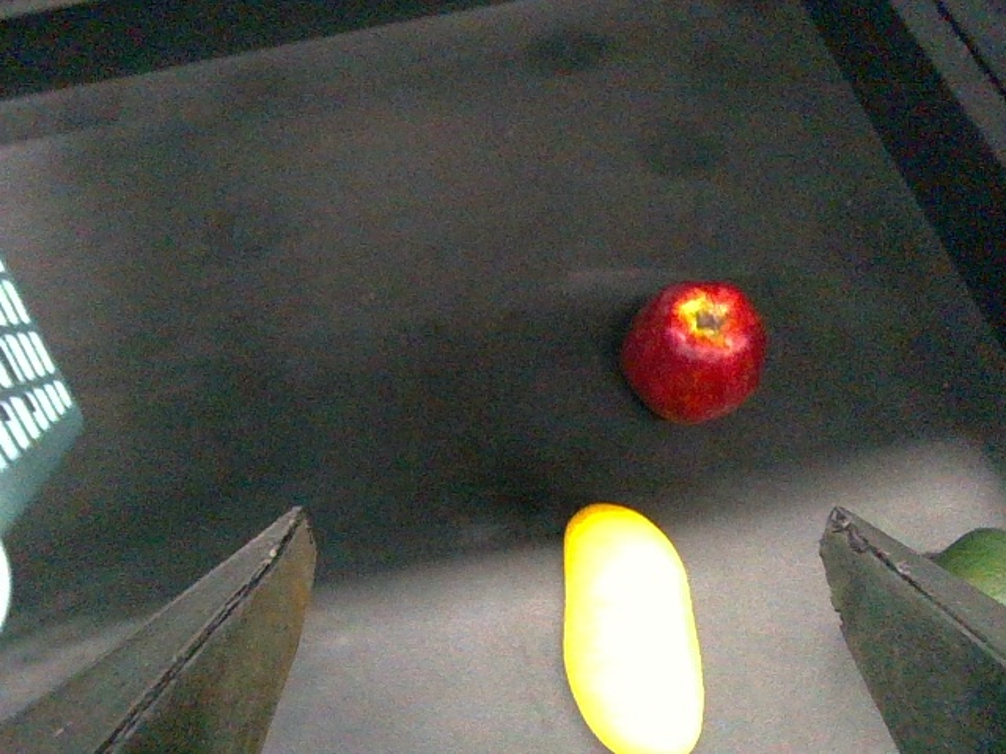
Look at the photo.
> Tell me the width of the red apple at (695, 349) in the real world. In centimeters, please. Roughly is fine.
It measures about 8 centimeters.
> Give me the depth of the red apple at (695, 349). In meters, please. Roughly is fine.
Its depth is about 0.31 meters.
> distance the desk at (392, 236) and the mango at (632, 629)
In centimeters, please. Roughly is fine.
30 centimeters
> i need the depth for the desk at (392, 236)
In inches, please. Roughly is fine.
It's about 17 inches away.
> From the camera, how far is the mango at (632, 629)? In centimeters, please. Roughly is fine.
It's roughly 28 centimeters from the lens.
